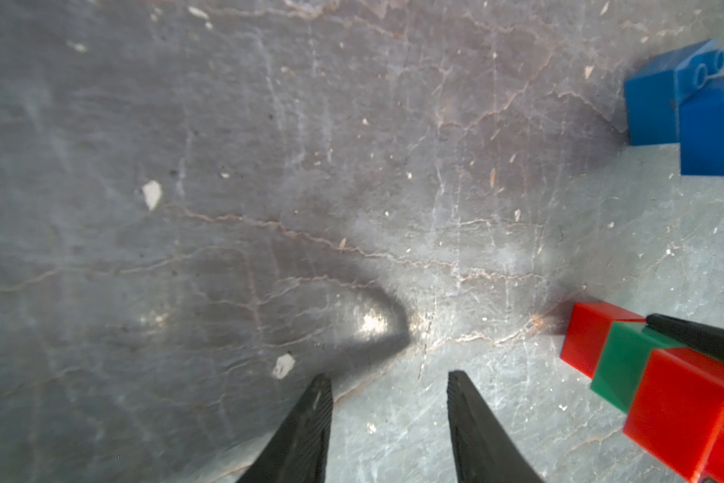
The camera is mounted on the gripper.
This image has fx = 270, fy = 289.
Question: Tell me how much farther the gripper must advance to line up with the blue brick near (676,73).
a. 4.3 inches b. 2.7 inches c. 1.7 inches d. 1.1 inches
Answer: b

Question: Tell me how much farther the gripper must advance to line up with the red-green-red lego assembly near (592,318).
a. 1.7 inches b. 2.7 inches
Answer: a

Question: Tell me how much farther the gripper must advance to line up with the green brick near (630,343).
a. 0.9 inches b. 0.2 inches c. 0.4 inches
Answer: a

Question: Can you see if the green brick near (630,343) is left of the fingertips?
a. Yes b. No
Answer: b

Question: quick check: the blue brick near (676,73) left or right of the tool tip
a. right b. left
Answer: a

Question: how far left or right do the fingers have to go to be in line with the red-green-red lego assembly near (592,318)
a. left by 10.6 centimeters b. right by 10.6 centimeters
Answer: b

